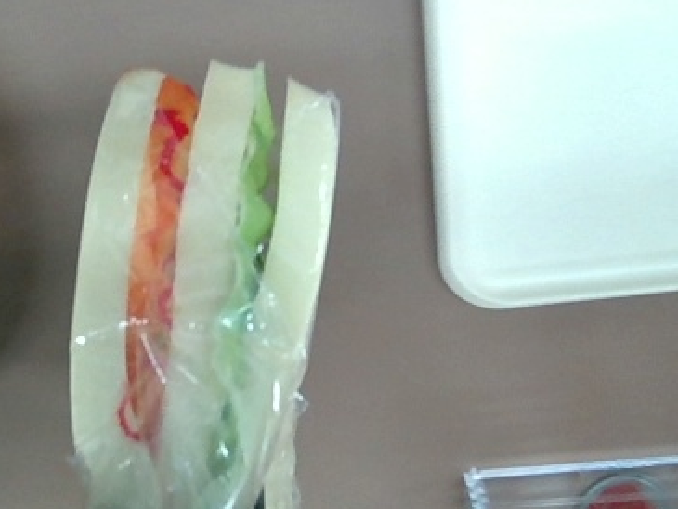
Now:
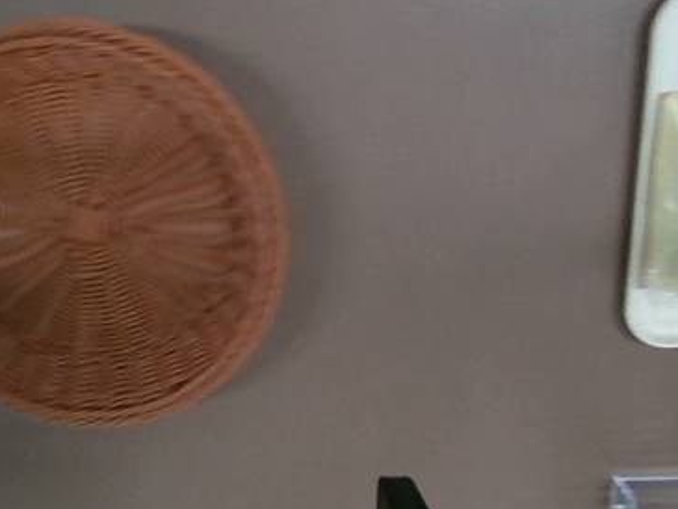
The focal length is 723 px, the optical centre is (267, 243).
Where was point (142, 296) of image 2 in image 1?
out of view
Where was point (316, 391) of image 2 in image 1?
[59, 392]
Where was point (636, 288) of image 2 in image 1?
[454, 230]
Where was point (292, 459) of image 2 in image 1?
[53, 476]
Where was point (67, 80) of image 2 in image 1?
out of view
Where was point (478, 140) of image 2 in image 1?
[191, 36]
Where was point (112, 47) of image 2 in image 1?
out of view
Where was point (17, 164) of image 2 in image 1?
out of view
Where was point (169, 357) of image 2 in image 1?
out of view
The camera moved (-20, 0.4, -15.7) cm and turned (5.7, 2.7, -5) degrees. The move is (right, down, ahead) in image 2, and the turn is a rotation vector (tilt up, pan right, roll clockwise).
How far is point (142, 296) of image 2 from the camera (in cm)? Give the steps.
Match in image 1: out of view, so can't triangulate
Depth by eye ≈ 55.5 cm
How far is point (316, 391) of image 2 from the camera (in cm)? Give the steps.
Match in image 1: (59, 392)
Lens distortion: small
Corrected for the turn = (59, 392) rotated by (-5.7, -2.7, 5) degrees = (0, 450)
Shift in x = 0 − 316 = -316 px
Pixels from centre = 0 − 267 = -267 px
Depth = (focal length × move right − pixels from centre × move ahead) ÷ shift = (723 × (-20) − (-267) × (-15.7)) ÷ (-316) = (-14460 − 4191.9) ÷ (-316) = -18651.9 ÷ (-316) = 59.0 cm
